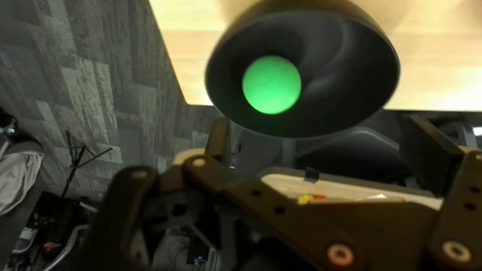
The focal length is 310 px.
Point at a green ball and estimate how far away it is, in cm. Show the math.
Pixel: (271, 79)
Edges: (271, 55), (271, 114)
Span in the image = 114 - 55 = 59 px
True span: about 5.7 cm
Distance from the camera = focal length * true span / span in the image = 310 * 5.7 / 59 = 29.9 cm
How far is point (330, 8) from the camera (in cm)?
21.9
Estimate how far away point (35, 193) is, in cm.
260.0
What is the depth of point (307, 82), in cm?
34.9
